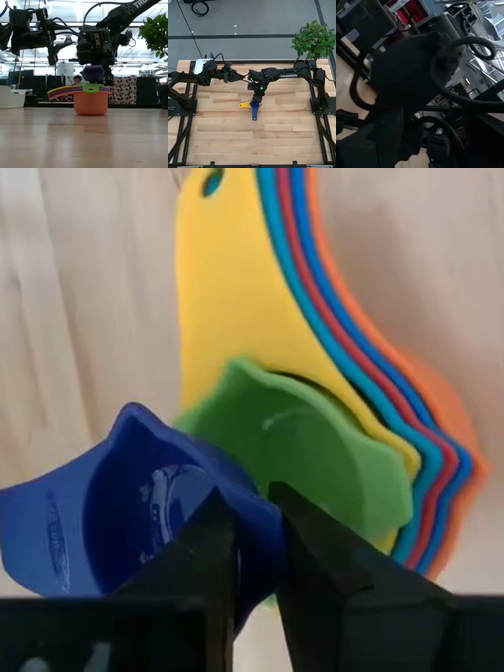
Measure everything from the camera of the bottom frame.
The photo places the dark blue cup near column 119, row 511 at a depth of 11 centimetres.
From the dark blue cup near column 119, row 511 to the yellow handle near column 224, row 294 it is 6 centimetres.
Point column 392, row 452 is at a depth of 10 centimetres.
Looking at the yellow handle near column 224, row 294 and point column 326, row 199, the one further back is point column 326, row 199.
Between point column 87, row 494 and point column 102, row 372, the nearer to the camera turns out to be point column 87, row 494.
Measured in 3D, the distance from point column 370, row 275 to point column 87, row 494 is 12 centimetres.
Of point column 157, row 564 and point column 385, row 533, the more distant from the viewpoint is point column 385, row 533.
